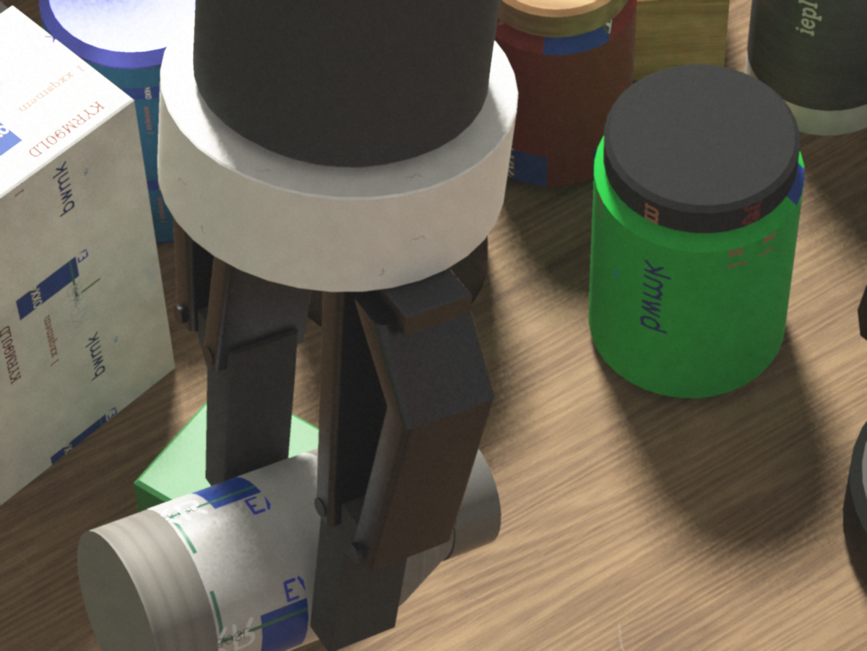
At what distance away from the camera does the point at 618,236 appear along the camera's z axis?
1023 millimetres

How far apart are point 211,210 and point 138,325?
48.7cm

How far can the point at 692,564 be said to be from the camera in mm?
1040

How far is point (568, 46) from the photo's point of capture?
3.536ft

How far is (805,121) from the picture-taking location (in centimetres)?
115.6

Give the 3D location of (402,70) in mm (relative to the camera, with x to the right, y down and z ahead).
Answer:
(-6, -49, 551)

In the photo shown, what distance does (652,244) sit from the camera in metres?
1.010

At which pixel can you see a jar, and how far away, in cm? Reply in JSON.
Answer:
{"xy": [694, 230], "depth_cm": 100.2}

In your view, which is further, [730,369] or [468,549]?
[730,369]

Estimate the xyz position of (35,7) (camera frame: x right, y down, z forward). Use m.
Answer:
(-0.167, -0.133, 1.211)

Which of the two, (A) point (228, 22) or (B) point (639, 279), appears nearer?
(A) point (228, 22)

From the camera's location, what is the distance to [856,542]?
1.024 meters

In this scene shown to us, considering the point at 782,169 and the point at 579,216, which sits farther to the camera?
the point at 579,216

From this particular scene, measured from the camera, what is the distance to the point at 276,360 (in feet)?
2.204

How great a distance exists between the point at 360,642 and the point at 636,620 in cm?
9.8

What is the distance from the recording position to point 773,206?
1.007 metres

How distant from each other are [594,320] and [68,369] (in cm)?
19.7

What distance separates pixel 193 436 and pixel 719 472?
197 millimetres
